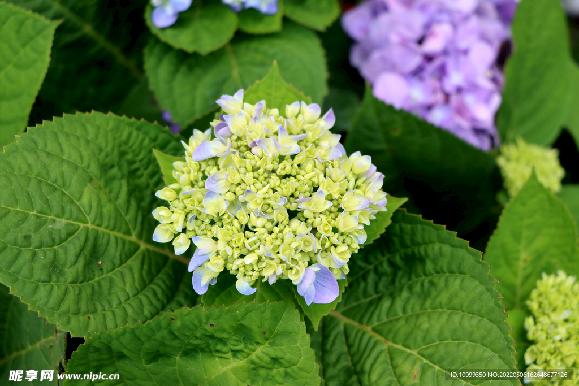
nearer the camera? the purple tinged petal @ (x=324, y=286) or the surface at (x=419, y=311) Looks like the purple tinged petal @ (x=324, y=286).
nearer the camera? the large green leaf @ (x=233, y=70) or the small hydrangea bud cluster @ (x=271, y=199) Looks like the small hydrangea bud cluster.
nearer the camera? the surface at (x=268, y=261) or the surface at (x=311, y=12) Looks like the surface at (x=268, y=261).
